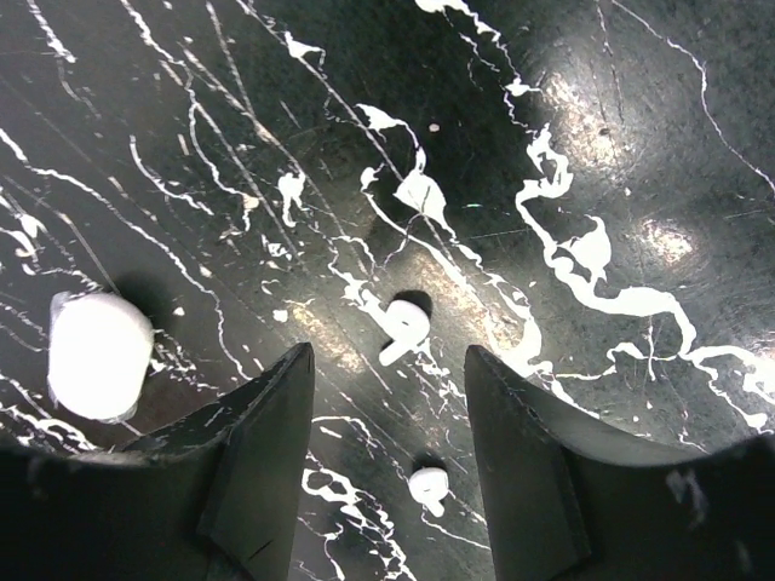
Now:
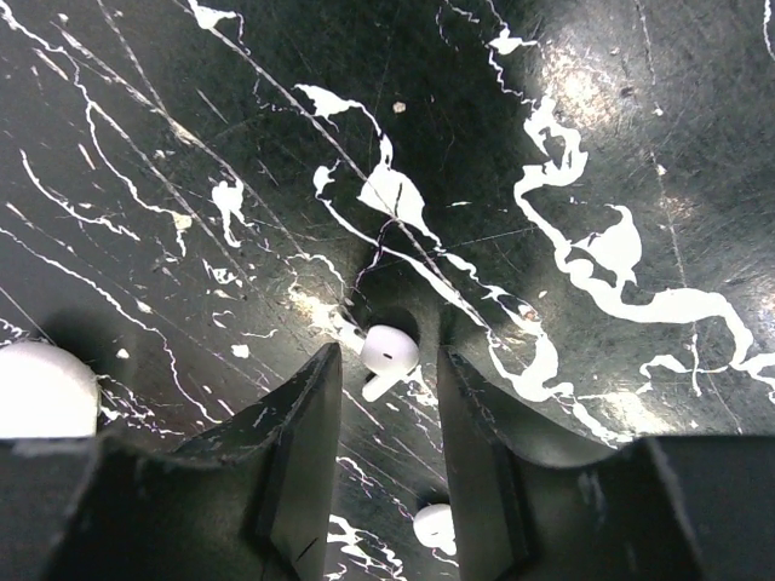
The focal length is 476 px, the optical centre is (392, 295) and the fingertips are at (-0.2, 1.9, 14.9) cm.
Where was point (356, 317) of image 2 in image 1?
[381, 292]
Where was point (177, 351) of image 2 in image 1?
[226, 312]
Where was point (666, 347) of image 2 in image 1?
[628, 336]
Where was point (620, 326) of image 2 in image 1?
[592, 315]
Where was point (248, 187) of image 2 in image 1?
[309, 179]
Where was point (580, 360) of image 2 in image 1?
[559, 342]
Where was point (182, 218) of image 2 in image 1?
[251, 199]
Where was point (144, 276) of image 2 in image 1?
[211, 245]
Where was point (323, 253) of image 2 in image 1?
[361, 237]
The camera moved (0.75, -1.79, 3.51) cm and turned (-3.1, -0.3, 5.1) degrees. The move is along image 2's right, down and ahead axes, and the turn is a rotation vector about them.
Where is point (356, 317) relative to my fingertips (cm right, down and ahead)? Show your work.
Match in image 1: (381, 292)
Lens distortion: small
Without the rotation = (381, 292) rotated by (3.1, 0.3, -5.1) degrees = (382, 267)
Shift in y = 267 - 317 = -50 px
Pixels from centre = 267 - 295 = -28 px
Depth = (focal length * move down - pixels from centre * move ahead) / shift = (476 * (-1.79) - (-28) * 3.51) / (-50) = (-852.04 - (-98.28)) / (-50) = -753.76 / (-50) = 15.1 cm
Right of the camera = (x - centre x) * depth / focal length = (356 - 392) * 15.1 / 476 = -1.1 cm
Down from the camera = (y - centre y) * depth / focal length = (317 - 295) * 15.1 / 476 = 0.7 cm
From the fingertips = (right, down, depth) - fingertips = (-1.1, 0.7, 15.1) - (-0.2, 1.9, 14.9) = (-0.9, -1.2, 0.2) cm
Is that point where the fingertips would close? maybe
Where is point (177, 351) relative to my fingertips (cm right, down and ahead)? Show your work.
Match in image 1: (226, 312)
Lens distortion: small
Without the rotation = (226, 312) rotated by (3.1, 0.3, -5.1) degrees = (230, 301)
Shift in x = 230 - 177 = 53 px
Pixels from centre = 230 - 392 = -162 px
Depth = (focal length * move right - pixels from centre * move ahead) / shift = (476 * 0.75 - (-162) * 3.51) / 53 = (357 - (-568.62)) / 53 = 925.62 / 53 = 17.5 cm
Right of the camera = (x - centre x) * depth / focal length = (177 - 392) * 17.5 / 476 = -7.9 cm
Down from the camera = (y - centre y) * depth / focal length = (351 - 295) * 17.5 / 476 = 2.1 cm
From the fingertips = (right, down, depth) - fingertips = (-7.9, 2.1, 17.5) - (-0.2, 1.9, 14.9) = (-7.7, 0.2, 2.6) cm
Is that point where the fingertips would close? no
